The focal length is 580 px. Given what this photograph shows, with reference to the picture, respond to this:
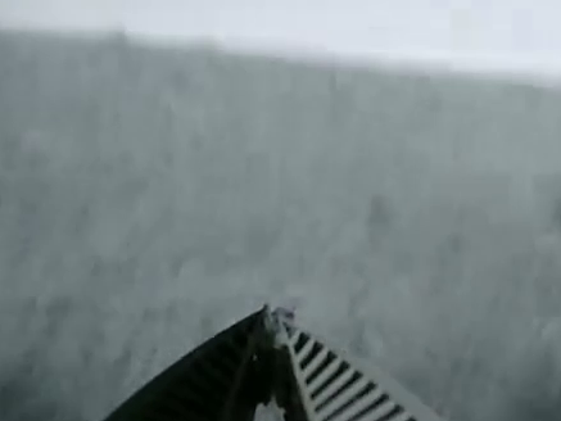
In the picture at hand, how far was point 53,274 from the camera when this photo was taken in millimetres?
245

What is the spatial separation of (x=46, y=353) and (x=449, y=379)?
15.6cm

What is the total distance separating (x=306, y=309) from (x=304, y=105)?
175 mm

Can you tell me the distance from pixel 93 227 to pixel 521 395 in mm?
199

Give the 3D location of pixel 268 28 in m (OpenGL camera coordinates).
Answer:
(-0.008, 0.130, -0.423)

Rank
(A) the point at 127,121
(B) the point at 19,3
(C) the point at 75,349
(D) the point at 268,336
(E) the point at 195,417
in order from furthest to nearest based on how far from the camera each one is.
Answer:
(B) the point at 19,3, (A) the point at 127,121, (C) the point at 75,349, (D) the point at 268,336, (E) the point at 195,417

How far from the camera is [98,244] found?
26.1 cm

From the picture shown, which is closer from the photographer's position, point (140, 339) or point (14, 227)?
point (140, 339)

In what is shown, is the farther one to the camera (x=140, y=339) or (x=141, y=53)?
(x=141, y=53)

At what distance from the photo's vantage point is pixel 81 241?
0.26 meters

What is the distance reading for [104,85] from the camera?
14.31 inches

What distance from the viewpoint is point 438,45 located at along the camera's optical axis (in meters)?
0.45

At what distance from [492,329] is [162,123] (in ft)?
0.70

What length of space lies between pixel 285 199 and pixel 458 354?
0.387 feet

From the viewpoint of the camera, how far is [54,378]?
8.19 inches

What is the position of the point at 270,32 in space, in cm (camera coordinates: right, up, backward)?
(-0.7, 12.8, -42.5)

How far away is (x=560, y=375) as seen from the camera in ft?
0.78

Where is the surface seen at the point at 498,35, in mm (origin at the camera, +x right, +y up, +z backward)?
(169, 135, -446)

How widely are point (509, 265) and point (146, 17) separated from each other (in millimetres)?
287

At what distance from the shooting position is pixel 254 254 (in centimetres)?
26.9

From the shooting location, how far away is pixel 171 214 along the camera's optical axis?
0.28m

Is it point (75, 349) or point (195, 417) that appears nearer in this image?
point (195, 417)

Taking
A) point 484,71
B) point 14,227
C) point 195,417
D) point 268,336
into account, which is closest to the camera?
point 195,417
